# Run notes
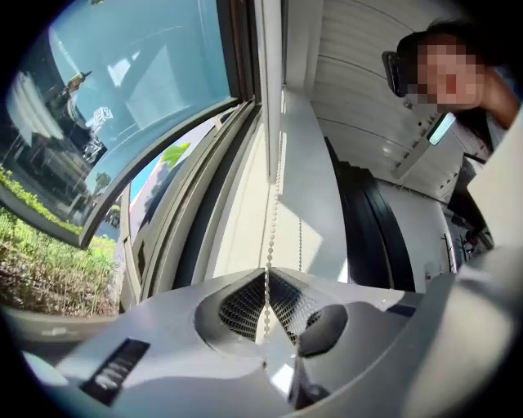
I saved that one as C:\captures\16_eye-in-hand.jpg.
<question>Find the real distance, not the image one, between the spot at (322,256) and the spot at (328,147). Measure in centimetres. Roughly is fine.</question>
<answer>Around 45 centimeters</answer>
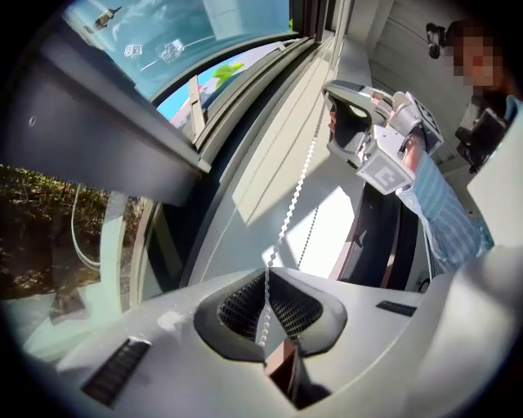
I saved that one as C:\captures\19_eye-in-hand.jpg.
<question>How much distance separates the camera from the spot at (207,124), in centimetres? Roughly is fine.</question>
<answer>Around 18 centimeters</answer>
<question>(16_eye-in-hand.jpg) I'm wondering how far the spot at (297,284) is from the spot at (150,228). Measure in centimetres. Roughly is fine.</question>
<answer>Around 29 centimeters</answer>
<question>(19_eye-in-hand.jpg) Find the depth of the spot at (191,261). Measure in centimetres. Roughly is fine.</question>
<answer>Around 21 centimeters</answer>
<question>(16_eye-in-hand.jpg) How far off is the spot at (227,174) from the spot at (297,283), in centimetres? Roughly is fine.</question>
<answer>Around 24 centimeters</answer>
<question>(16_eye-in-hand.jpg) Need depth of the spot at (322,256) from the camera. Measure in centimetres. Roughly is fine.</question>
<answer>Around 20 centimeters</answer>
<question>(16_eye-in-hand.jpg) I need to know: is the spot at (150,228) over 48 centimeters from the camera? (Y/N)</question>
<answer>N</answer>
